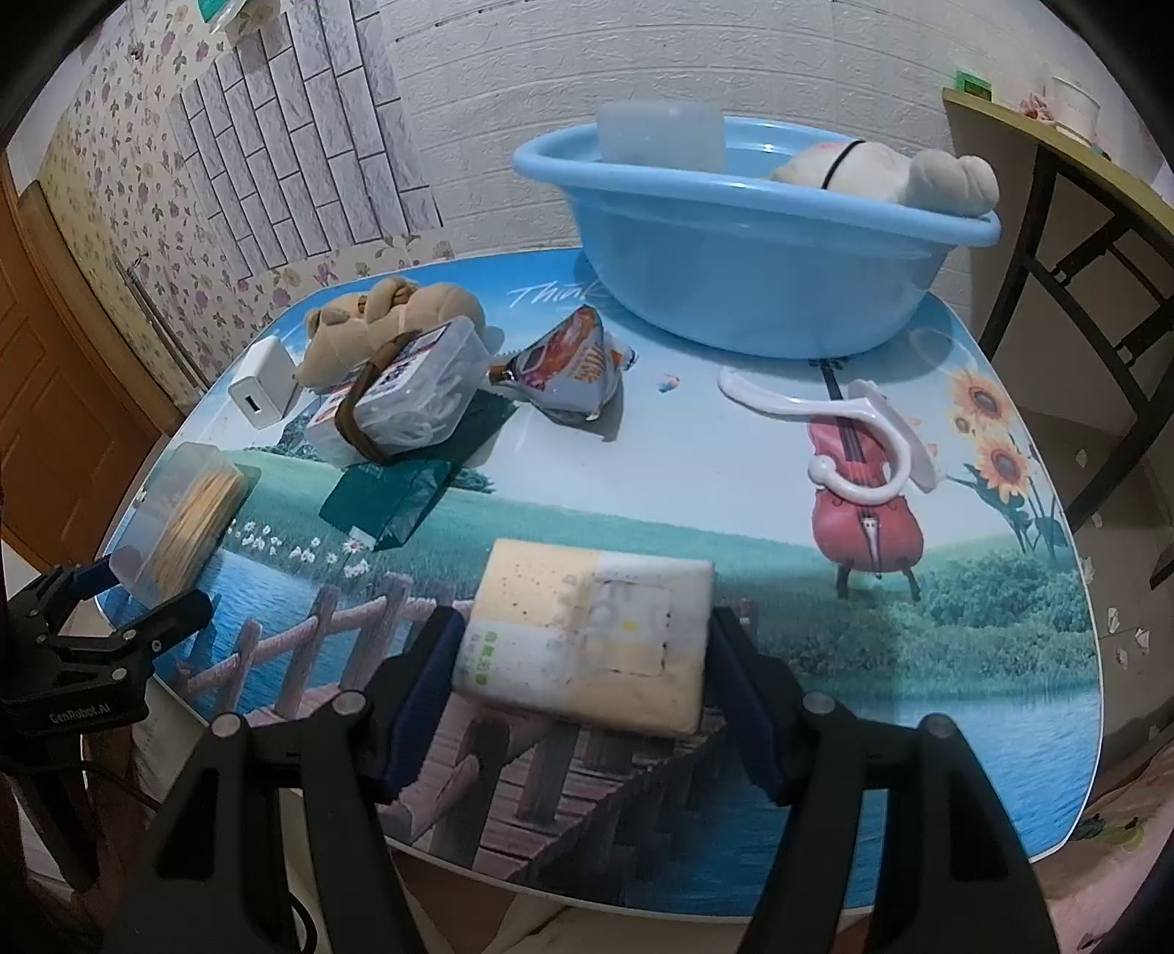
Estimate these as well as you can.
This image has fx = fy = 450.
1. Can you measure the white plush toy @ (888,177) to the table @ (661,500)? A rough figure will do. Spell it out.
sixteen centimetres
2. Does a 2.1 centimetres opening suffice to grasp the snack packet @ (573,364) across its width?
no
3. how far is it the green packet @ (393,503) to the white hook @ (902,448)
A rough figure will do. Spell it out.
nineteen centimetres
4. camera to the white hook distance pls
A rough figure will do. Spell it out.
fourteen centimetres
